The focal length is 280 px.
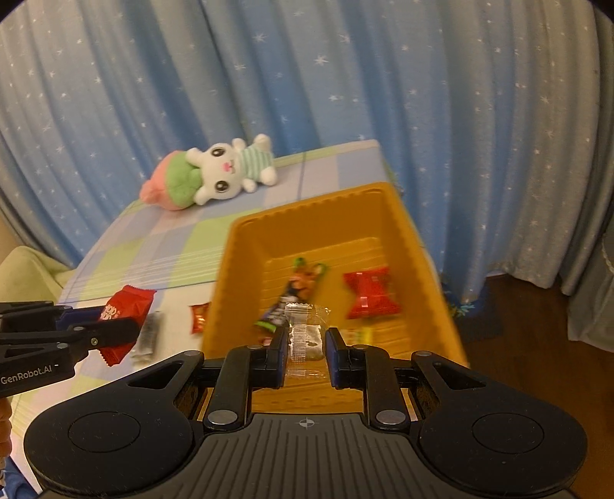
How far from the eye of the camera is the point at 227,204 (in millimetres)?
582

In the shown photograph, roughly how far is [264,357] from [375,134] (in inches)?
28.09

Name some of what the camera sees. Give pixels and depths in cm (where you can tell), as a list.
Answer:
- orange tray (245, 245): 37.5 cm
- clear wrapper (306, 329)

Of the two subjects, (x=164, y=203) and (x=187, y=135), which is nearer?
(x=164, y=203)

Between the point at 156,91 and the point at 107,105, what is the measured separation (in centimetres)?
18.5

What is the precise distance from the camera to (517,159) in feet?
2.335

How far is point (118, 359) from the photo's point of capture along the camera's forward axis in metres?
0.152

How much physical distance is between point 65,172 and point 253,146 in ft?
2.826

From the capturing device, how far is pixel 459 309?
1.070 metres

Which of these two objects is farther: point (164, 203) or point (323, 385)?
point (164, 203)

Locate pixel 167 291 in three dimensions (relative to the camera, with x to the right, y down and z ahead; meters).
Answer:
(-0.226, 0.041, 0.434)

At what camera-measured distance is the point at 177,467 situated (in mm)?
40

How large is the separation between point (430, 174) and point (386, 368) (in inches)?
34.09

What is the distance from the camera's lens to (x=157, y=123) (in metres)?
0.717

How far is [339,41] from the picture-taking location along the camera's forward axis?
505mm

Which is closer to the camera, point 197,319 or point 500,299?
point 197,319

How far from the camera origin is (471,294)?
101.4 centimetres

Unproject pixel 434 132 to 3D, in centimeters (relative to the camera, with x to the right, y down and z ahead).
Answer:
(37.1, -38.2, 70.6)
